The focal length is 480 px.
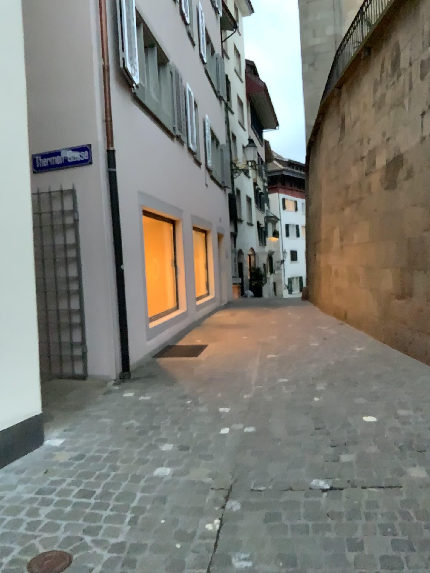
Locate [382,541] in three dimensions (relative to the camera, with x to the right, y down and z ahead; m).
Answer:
(0.75, 1.17, 2.14)

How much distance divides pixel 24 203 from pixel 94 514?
6.50ft

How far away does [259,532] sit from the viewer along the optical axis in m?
2.27

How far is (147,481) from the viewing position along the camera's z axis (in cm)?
282

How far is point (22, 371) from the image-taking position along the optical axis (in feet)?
10.5

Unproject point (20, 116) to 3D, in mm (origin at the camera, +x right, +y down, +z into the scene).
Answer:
(-1303, -1102, 3227)

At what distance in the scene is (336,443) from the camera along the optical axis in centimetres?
320

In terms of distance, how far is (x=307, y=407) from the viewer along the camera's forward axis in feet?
13.0

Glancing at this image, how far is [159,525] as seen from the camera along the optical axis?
2.37 m

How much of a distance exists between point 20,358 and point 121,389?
1.71 meters

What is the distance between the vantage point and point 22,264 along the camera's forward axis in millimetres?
3203

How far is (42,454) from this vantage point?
10.4 feet

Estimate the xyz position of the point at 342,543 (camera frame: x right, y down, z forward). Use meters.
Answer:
(0.57, 1.18, 2.14)

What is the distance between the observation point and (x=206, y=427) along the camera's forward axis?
366cm

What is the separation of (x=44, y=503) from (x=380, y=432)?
2197 millimetres

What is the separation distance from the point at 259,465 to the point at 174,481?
537 millimetres

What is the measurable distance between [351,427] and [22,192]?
2811 millimetres
